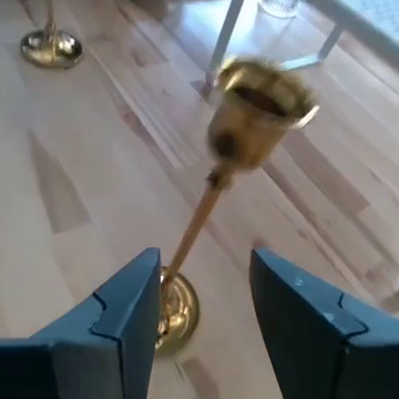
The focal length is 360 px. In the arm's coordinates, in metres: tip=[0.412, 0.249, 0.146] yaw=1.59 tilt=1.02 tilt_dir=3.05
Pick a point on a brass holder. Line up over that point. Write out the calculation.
Brass holder: at (236, 156)
Spot straight below the gripper: (150, 371)
Error right in the picture ≈ 0.007 m
Error up in the picture ≈ 0.031 m
Picture right, in the arm's axes = (cos(yaw), sin(yaw)) = (cos(1.59), sin(1.59)) = (-0.019, 1.000)
Picture up, in the arm's axes = (-sin(yaw), cos(yaw)) = (-1.000, -0.019)
Move = error right * picture right + error up * picture up = 0.007 * (-0.019, 1.000) + 0.031 * (-1.000, -0.019) = (-0.031, 0.006) m
Target = tip + move = (0.412, 0.249) + (-0.031, 0.006) = (0.381, 0.255) m
Length of the move = sqrt((-0.031)^2 + 0.006^2) = 0.032 m
Lined up before moving (within 0.02 m)? 0.032 >= 0.02, so no
